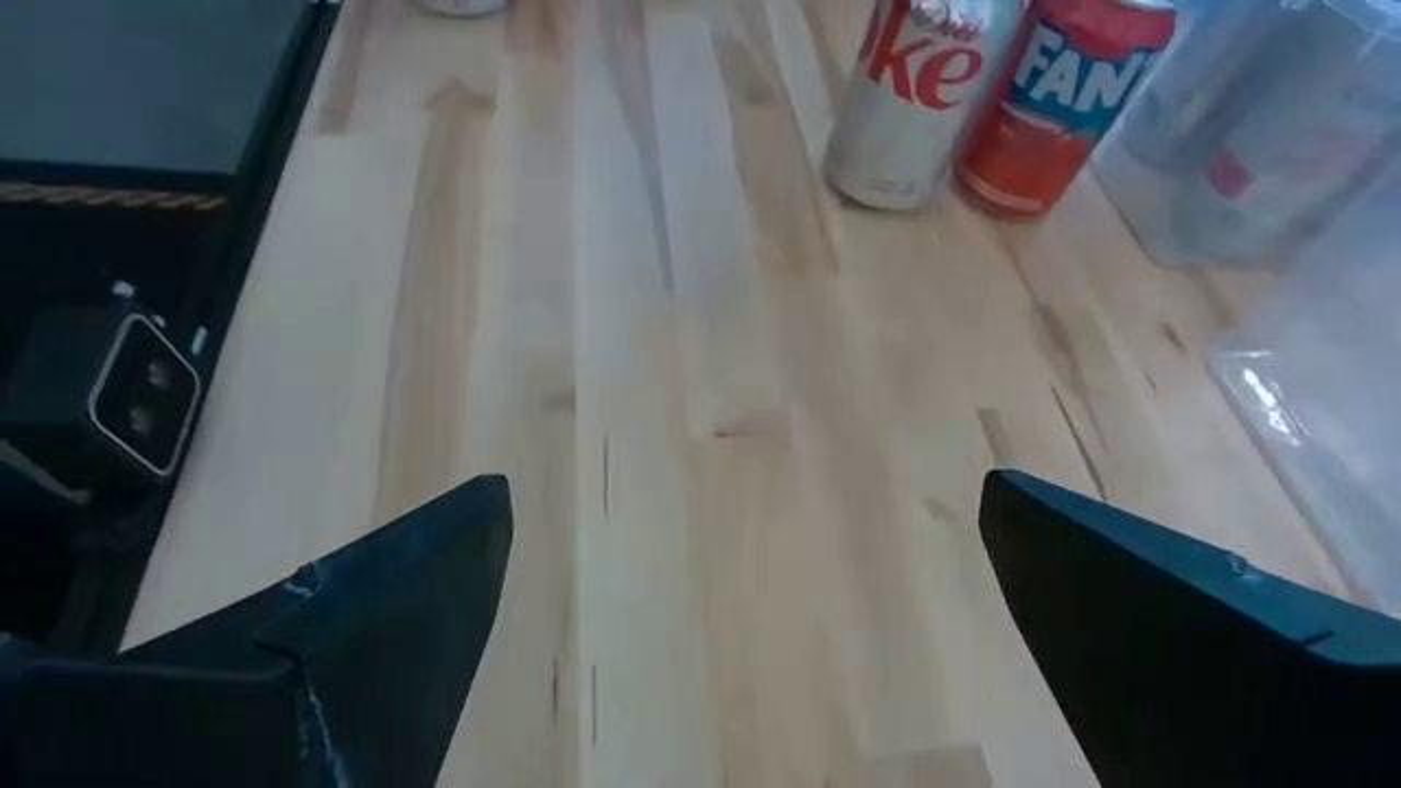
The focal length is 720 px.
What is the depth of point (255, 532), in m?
0.245
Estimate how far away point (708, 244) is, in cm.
35.9
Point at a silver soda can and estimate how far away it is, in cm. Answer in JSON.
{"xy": [935, 44], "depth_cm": 31.0}
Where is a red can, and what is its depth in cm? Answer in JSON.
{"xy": [1097, 40], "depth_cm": 31.5}
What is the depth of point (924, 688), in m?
0.247
